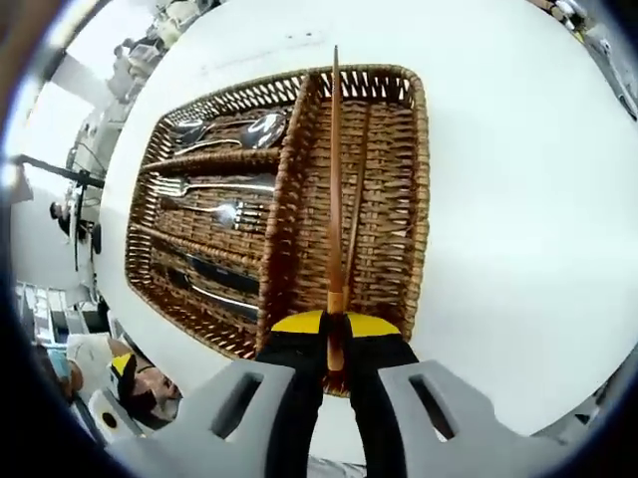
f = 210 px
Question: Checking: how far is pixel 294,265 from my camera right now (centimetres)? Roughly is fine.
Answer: 17cm

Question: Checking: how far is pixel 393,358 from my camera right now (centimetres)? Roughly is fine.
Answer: 6cm

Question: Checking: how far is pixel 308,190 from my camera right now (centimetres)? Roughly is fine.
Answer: 17cm

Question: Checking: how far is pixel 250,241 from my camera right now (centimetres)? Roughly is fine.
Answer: 18cm

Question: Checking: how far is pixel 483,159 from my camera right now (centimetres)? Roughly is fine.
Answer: 15cm

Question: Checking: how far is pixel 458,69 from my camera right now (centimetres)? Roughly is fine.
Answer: 17cm

